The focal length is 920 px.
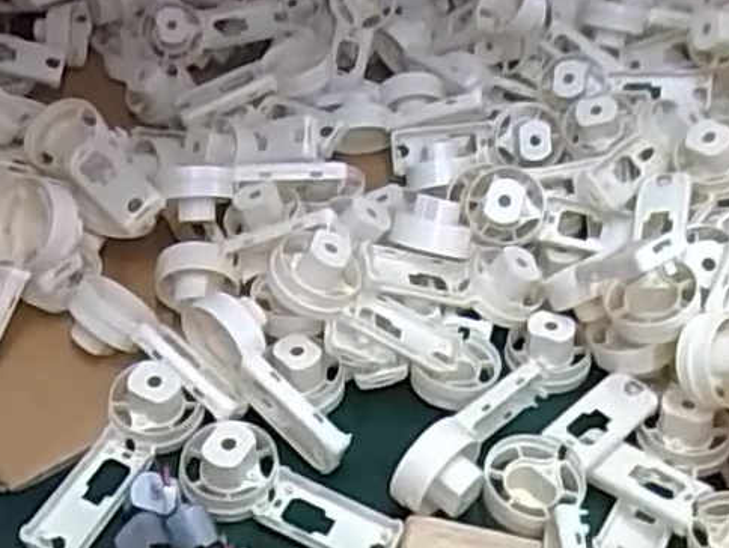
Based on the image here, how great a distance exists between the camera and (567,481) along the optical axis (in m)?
0.379

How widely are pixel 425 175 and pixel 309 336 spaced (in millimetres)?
117

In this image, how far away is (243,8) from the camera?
58.0 centimetres

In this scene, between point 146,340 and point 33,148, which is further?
point 33,148

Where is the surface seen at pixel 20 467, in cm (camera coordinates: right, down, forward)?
(-13.9, 7.8, 37.3)

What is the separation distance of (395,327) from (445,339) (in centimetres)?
2.4

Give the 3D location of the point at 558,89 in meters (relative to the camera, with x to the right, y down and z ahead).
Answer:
(0.110, -0.105, 0.517)

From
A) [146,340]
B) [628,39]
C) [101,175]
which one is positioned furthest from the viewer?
[628,39]

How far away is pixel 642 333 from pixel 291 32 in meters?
0.306

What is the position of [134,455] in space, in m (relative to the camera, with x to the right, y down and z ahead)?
(-0.096, 0.075, 0.383)

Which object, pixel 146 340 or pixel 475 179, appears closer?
pixel 146 340

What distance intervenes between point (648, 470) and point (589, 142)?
188mm

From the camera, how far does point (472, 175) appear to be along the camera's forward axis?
0.468 meters

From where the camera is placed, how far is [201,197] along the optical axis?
16.75 inches

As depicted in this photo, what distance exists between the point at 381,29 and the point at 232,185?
0.577 feet

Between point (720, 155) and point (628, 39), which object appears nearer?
point (720, 155)

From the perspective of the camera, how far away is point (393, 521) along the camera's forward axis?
36.6cm

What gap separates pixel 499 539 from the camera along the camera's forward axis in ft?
1.156

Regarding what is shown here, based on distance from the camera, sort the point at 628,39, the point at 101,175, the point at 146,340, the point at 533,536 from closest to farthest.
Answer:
the point at 533,536 → the point at 146,340 → the point at 101,175 → the point at 628,39

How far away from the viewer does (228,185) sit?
1.399ft

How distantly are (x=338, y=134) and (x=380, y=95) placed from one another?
0.131ft

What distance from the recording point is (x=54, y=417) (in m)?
0.391

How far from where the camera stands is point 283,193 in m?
0.443
